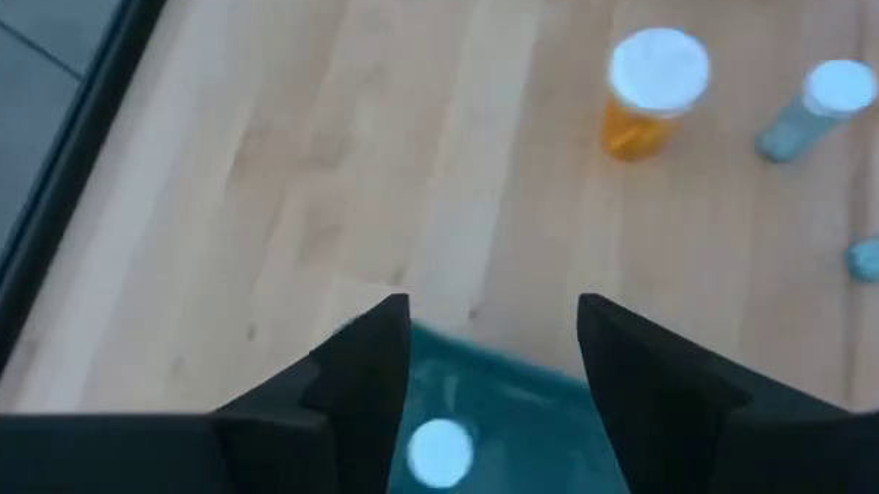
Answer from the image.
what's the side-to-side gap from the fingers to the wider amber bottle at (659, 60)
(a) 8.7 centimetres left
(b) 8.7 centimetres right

(b) 8.7 centimetres right

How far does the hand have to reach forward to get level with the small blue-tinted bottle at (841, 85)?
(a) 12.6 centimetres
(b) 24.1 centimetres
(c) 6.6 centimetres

(a) 12.6 centimetres

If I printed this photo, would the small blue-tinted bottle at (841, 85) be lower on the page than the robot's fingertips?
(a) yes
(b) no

(b) no

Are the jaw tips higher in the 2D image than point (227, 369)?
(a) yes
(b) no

(a) yes

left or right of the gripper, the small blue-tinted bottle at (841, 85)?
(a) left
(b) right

(b) right

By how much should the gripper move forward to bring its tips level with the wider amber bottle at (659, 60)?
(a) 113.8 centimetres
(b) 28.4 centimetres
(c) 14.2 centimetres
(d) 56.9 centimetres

(c) 14.2 centimetres

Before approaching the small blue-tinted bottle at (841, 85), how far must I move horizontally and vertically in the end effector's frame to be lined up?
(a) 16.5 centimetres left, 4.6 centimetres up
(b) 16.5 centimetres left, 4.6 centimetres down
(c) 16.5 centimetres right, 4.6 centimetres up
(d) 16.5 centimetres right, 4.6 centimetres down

(c) 16.5 centimetres right, 4.6 centimetres up

